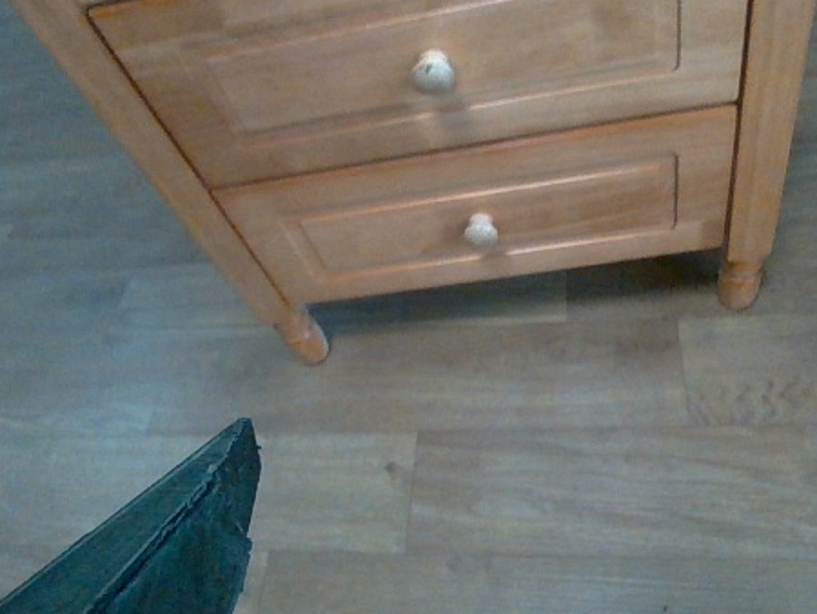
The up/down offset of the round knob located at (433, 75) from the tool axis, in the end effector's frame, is 4.1 cm down.
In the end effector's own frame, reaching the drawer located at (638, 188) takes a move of 10.5 cm right, 13.9 cm down and 41.1 cm forward.
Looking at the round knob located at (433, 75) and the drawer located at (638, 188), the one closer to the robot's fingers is the round knob.
